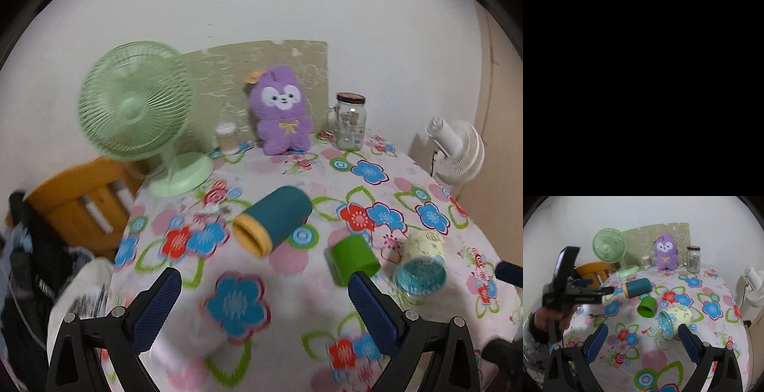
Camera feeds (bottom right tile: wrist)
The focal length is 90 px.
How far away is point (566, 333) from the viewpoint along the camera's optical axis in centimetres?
28.7

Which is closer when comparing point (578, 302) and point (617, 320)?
point (578, 302)

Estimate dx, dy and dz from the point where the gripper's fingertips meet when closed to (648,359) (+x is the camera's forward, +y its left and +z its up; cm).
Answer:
(5.5, -1.2, -10.4)

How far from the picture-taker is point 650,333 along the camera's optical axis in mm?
239

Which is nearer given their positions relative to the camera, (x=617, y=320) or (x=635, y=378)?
(x=635, y=378)

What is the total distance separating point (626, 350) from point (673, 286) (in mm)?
304

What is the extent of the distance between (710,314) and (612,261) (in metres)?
0.542

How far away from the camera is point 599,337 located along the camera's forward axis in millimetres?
86

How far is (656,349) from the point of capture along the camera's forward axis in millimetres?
200

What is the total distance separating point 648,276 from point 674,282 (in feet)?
0.522

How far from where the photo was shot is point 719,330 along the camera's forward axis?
18.0 centimetres

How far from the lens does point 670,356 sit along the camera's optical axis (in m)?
0.177

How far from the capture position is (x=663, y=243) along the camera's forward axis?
45.5 cm

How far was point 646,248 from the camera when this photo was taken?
0.566 m

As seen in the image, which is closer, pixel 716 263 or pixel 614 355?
pixel 614 355

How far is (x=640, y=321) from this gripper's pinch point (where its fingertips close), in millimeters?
152

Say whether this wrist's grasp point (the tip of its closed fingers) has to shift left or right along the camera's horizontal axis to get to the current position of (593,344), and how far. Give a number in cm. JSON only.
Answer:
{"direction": "left", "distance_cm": 4.8}

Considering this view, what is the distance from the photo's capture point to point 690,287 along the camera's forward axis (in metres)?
0.350

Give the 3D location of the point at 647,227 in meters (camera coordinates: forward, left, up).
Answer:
(0.466, -0.028, 0.454)

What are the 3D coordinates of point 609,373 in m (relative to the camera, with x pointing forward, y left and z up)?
(0.164, 0.082, -0.183)

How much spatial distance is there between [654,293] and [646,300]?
10.9 centimetres

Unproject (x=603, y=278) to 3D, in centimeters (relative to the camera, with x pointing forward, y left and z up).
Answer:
(82.0, 38.0, 19.8)

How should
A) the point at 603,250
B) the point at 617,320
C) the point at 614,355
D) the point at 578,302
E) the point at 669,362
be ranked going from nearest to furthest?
the point at 578,302 → the point at 669,362 → the point at 614,355 → the point at 617,320 → the point at 603,250

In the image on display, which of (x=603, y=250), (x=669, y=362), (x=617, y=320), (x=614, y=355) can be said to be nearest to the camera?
(x=669, y=362)

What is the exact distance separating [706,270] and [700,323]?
0.376 m

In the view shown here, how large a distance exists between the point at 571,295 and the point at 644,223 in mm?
589

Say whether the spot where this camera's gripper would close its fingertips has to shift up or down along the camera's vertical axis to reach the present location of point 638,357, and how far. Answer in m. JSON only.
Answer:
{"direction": "down", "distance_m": 0.104}
